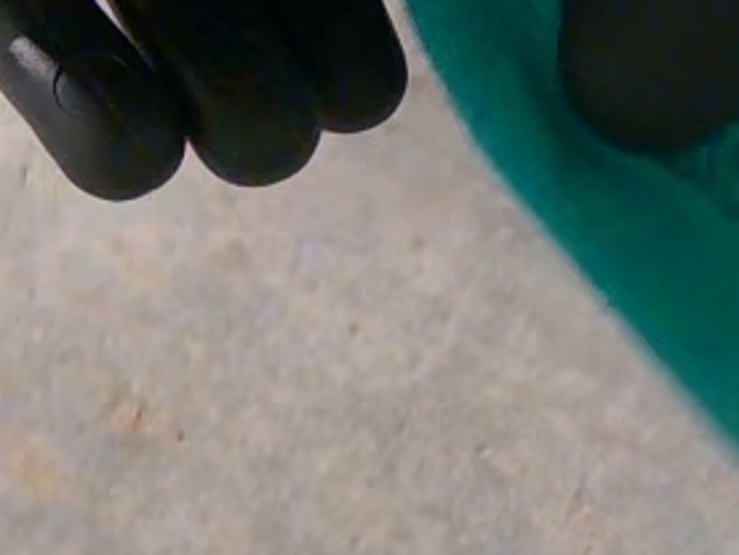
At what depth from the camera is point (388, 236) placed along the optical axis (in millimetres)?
663

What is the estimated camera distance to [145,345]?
0.636 m

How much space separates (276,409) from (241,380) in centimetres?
2.7

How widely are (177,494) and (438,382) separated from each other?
17.1 centimetres

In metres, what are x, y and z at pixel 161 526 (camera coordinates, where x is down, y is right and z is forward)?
(0.145, -0.122, 0.625)

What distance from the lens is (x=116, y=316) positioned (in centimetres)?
63.5

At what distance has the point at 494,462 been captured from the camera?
25.82 inches

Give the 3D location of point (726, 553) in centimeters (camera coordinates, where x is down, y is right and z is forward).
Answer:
(17.2, 22.4, 66.8)

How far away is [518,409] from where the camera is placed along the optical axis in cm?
66.2

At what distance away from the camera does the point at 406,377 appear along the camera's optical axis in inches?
25.78

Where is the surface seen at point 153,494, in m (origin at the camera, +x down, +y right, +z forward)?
(0.127, -0.127, 0.627)

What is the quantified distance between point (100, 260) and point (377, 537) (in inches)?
9.31

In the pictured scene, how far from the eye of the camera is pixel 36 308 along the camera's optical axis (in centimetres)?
62.9

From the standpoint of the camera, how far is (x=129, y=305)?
637 millimetres

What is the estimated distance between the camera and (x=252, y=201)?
65.4 centimetres
